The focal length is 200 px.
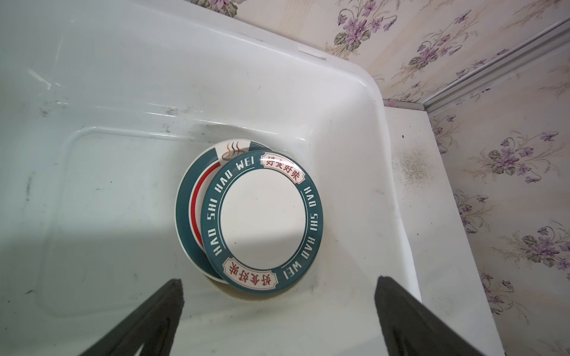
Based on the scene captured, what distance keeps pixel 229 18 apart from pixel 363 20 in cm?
25.1

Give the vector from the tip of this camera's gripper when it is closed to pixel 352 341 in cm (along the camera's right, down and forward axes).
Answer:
(7.4, 11.2, 11.4)

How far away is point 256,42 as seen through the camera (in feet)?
0.678

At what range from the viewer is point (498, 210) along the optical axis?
0.538 metres

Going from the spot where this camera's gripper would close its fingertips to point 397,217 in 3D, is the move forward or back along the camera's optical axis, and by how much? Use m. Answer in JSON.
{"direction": "forward", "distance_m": 0.136}

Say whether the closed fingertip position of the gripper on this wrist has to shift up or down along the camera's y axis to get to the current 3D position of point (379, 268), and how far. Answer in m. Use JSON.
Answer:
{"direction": "down", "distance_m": 0.055}

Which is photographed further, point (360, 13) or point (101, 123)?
point (360, 13)

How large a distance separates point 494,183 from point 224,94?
2.355ft

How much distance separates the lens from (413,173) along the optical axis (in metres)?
0.502

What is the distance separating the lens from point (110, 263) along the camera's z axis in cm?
22.7

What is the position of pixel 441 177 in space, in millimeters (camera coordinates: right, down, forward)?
(441, 4, 548)

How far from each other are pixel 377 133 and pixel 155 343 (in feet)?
0.896

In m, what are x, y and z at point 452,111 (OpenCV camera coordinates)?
(0.521, -0.182, 0.606)

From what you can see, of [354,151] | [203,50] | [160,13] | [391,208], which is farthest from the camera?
[354,151]

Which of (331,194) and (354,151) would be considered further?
(331,194)

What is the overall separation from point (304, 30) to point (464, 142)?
0.582 meters

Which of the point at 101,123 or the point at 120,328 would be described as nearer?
the point at 120,328

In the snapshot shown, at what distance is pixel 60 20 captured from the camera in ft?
0.557

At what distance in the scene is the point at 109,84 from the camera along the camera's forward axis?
9.24 inches

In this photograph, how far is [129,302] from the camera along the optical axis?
226 mm

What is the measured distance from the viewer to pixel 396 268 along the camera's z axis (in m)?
0.222

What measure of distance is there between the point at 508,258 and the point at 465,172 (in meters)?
0.230

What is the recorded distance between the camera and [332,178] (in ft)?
1.057

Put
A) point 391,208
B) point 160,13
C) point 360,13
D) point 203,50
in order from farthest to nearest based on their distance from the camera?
point 360,13 > point 391,208 > point 203,50 > point 160,13

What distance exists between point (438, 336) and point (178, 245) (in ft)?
0.887

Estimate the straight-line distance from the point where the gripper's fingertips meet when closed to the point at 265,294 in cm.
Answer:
18.4

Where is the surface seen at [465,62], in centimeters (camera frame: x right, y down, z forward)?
(45.2, -26.1, 48.9)
